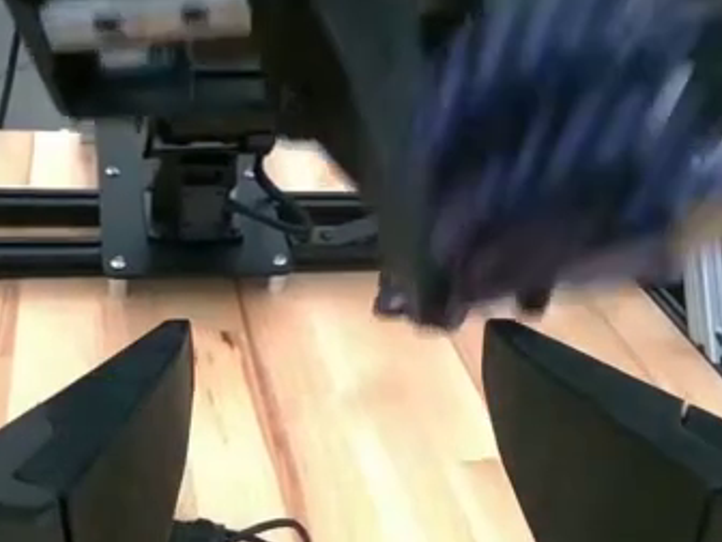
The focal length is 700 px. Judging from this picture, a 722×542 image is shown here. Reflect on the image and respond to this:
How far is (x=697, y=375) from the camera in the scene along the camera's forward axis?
521mm

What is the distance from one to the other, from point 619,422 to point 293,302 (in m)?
0.401

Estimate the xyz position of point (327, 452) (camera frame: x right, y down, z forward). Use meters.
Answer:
(-0.019, 0.099, 0.386)

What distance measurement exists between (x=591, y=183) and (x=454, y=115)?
0.072 feet

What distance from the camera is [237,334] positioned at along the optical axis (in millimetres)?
437

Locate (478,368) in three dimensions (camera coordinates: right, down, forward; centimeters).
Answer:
(7.4, 6.3, 46.9)

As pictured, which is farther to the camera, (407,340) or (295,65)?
(407,340)

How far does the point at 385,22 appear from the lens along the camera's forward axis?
11.8cm

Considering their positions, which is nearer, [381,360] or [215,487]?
[215,487]

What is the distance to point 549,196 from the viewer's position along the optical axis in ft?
0.338

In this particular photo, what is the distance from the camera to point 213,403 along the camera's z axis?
0.391 m

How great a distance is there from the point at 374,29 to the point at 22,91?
7.618 ft

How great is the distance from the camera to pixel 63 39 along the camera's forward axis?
147 millimetres

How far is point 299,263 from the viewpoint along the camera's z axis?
0.493 meters

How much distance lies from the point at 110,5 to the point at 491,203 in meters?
0.097

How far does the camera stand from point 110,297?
431mm

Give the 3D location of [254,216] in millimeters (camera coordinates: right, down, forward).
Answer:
(-73, -37, 467)

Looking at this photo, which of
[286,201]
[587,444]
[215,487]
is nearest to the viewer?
[587,444]

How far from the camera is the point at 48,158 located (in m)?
0.521

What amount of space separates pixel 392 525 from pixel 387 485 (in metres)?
0.023

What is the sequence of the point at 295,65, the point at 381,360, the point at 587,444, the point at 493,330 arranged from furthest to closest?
1. the point at 381,360
2. the point at 295,65
3. the point at 493,330
4. the point at 587,444

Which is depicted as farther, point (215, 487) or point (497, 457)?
point (497, 457)

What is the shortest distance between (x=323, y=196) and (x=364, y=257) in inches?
2.63
